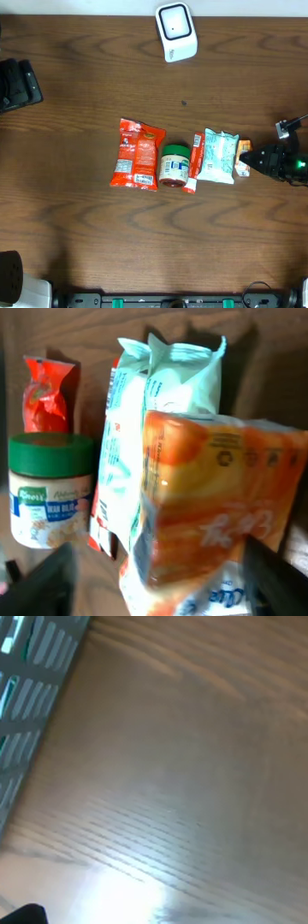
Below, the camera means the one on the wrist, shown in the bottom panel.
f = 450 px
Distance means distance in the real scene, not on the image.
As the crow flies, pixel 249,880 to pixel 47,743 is 21 cm.
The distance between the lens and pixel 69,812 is 41 cm.
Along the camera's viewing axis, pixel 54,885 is 42 cm out.
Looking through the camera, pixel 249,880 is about 39 cm away.
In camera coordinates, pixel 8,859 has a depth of 42 cm.
